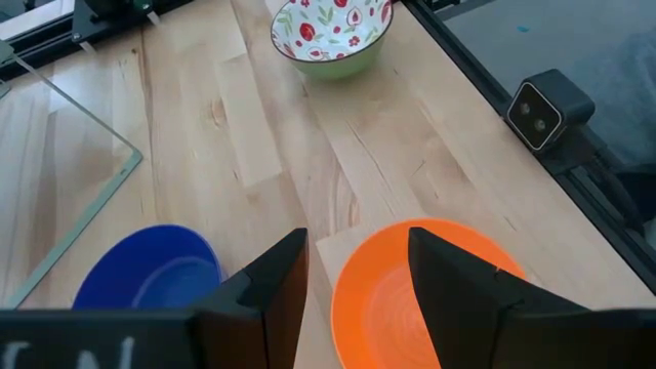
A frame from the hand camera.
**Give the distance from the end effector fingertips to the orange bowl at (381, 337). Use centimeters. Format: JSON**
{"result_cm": 14.7}

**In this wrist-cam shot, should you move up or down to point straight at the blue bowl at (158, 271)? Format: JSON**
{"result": "down"}

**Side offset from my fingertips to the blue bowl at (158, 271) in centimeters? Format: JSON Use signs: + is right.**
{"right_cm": -15.9}

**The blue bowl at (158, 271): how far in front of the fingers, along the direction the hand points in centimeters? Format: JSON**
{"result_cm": 14.6}

